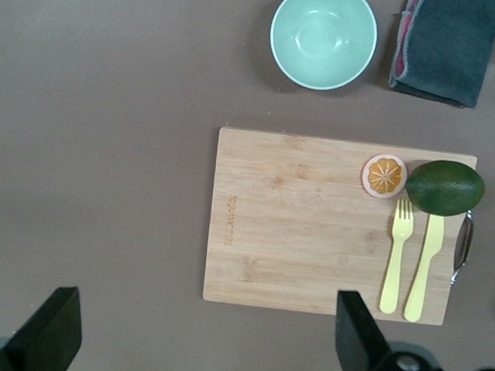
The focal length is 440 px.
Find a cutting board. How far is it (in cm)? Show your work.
Position in the image: (299, 235)
Edges: (328, 314), (348, 142)
Span in the image = sqrt((348 - 328)^2 + (314 - 142)^2) = 173 px
Physical span ≈ 23.8 cm
Depth = focal length * physical span / span in the image = 440 * 23.8 / 173 = 60.5 cm
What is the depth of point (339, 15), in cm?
51.2
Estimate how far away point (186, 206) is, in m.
0.584
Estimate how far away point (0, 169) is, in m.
0.583
